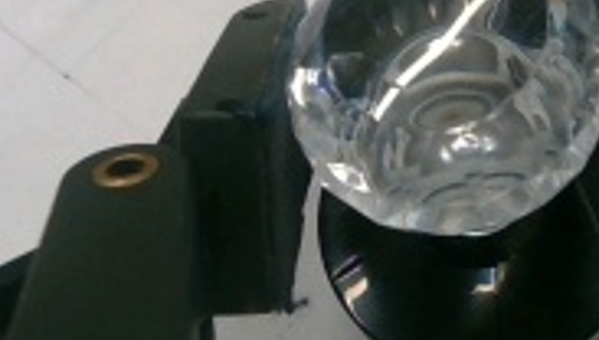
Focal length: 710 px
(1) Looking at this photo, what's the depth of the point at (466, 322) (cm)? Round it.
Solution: It's roughly 10 cm from the lens.
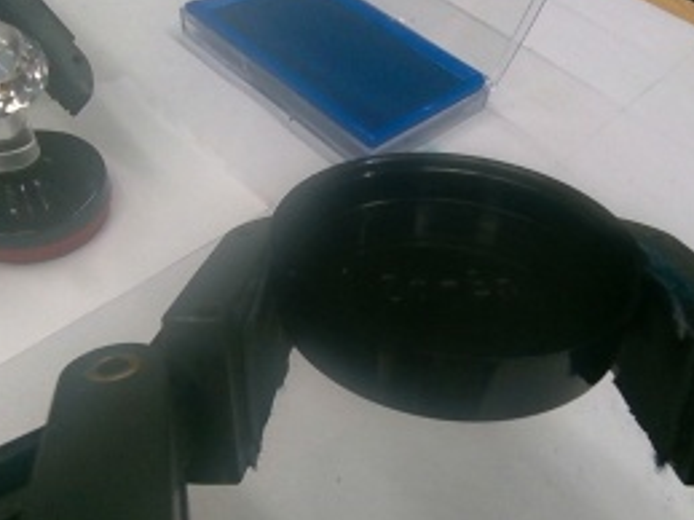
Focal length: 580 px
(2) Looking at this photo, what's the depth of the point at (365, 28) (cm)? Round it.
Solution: It's roughly 30 cm from the lens.
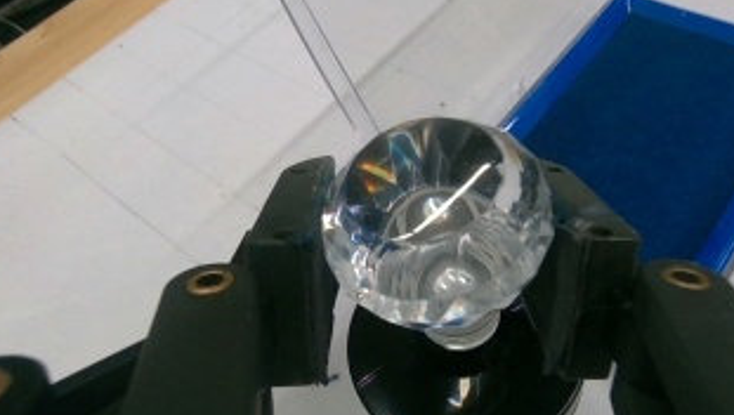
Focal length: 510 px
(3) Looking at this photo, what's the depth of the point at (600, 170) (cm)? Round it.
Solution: It's roughly 17 cm from the lens.
